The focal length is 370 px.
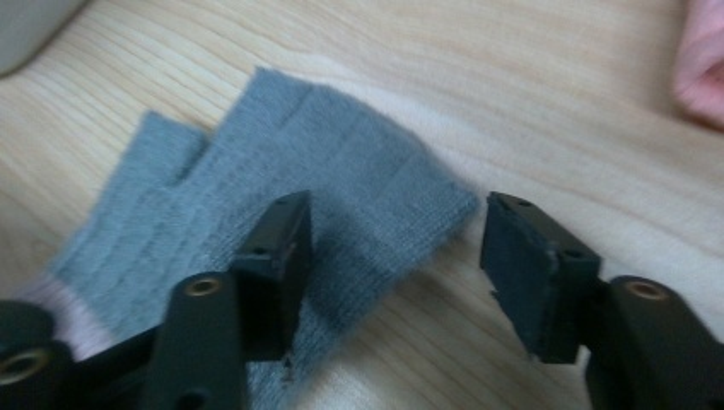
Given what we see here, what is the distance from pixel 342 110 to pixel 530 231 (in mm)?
70

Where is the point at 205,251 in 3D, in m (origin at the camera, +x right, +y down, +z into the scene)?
(-0.045, 0.014, 0.107)

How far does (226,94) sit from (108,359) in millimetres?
121

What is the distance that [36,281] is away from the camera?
0.434 ft

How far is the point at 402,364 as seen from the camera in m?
0.11

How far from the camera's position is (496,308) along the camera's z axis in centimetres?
10.8

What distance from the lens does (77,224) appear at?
0.494 ft

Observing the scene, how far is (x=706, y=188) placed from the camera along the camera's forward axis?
4.22 inches

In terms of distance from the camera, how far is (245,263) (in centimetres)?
6.9

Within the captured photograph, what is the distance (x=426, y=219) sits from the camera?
98mm

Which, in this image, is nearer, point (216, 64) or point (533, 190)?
point (533, 190)

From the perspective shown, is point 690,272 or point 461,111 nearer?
point 690,272

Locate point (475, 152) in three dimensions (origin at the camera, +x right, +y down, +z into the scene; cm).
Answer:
(3.9, -1.7, 12.5)

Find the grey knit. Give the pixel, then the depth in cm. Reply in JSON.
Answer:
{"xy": [282, 161], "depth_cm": 11.8}

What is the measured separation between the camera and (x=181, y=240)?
4.49 inches

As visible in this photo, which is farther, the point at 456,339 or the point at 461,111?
the point at 461,111

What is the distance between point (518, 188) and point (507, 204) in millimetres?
36

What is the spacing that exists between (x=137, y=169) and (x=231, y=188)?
0.04 m
